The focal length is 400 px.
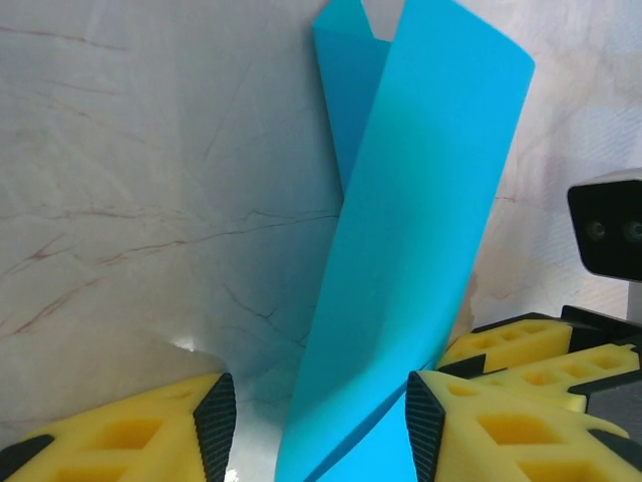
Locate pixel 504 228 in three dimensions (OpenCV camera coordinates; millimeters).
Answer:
(84, -6, 174)

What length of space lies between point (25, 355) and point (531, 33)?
0.177 meters

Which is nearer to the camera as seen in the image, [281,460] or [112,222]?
[112,222]

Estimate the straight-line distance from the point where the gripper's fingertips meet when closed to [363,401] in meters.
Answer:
0.029

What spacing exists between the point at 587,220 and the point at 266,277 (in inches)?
6.02

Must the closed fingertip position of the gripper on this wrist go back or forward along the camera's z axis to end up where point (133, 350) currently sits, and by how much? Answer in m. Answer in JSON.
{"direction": "back", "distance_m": 0.017}

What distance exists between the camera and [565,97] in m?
0.180

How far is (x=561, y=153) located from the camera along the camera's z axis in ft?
0.640

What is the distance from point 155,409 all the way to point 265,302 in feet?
0.108

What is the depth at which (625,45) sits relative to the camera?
21.4 cm

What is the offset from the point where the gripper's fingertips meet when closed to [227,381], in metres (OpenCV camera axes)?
(-0.021, -0.004, -0.004)

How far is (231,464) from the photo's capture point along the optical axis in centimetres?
10.2

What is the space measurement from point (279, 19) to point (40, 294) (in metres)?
0.065

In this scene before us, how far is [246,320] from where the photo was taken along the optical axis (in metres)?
0.092

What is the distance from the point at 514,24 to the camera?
5.24 inches

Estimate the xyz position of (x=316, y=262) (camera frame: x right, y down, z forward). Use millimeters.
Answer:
(0, 5, 102)

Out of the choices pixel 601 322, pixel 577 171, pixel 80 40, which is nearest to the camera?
pixel 80 40

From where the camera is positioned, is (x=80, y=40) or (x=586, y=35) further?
(x=586, y=35)

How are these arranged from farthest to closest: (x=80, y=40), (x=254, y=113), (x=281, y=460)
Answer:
1. (x=281, y=460)
2. (x=254, y=113)
3. (x=80, y=40)

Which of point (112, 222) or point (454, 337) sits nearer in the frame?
point (112, 222)

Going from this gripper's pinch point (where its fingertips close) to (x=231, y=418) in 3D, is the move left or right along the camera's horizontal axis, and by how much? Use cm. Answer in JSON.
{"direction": "left", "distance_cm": 2.1}

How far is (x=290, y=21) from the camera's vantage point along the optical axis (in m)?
0.078

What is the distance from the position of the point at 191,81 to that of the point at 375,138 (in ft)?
0.132

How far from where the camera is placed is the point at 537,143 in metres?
0.173

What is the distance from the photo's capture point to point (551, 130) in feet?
0.588

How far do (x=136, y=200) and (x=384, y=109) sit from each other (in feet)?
0.177

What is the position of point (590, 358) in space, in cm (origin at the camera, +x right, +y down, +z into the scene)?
(9.5, 4.0, 13.5)
